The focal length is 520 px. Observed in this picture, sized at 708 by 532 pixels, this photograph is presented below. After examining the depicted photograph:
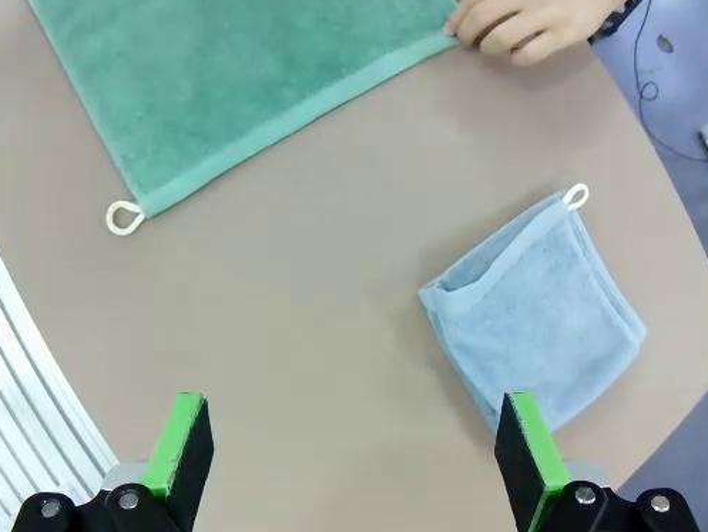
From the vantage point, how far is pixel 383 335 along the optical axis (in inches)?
16.41

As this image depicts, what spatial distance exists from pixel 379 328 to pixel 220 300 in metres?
0.130

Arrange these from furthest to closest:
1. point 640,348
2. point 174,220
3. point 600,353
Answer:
point 640,348 → point 600,353 → point 174,220

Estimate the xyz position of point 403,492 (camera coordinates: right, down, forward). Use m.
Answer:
(0.043, 0.192, 0.410)

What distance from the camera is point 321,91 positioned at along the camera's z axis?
1.387 feet

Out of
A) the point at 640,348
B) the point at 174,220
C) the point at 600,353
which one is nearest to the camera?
the point at 174,220

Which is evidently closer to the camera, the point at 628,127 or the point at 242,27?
the point at 242,27

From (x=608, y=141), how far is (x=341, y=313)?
1.052ft

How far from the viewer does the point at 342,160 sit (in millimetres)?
423

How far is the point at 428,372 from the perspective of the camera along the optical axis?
1.381 ft

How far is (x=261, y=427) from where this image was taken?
0.394 m

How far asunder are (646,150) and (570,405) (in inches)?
11.06

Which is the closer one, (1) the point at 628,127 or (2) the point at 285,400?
(2) the point at 285,400

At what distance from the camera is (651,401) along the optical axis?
463mm

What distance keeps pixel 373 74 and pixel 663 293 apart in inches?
14.30

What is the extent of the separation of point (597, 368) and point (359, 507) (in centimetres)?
24.2

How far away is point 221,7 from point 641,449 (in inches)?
23.47

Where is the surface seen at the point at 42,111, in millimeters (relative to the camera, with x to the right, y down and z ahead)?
(-271, -135, 381)

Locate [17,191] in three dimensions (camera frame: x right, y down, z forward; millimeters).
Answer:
(-285, -64, 373)

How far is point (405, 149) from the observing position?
43.3 cm

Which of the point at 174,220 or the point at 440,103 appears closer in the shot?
the point at 174,220

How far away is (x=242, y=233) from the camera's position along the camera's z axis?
1.326ft

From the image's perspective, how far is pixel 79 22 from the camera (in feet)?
1.282
